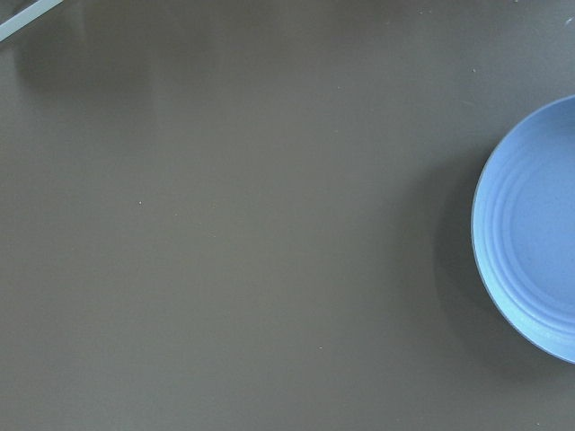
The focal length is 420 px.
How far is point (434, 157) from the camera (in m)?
0.367
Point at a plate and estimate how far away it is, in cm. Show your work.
Pixel: (524, 202)
Opposite edges: (523, 120), (523, 335)
Apparent size = 335 - 120 = 215 px
Actual size: about 17.3 cm
Depth = focal length * actual size / apparent size = 420 * 17.3 / 215 = 33.8 cm
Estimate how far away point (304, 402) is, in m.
0.357
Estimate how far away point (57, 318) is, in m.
0.364
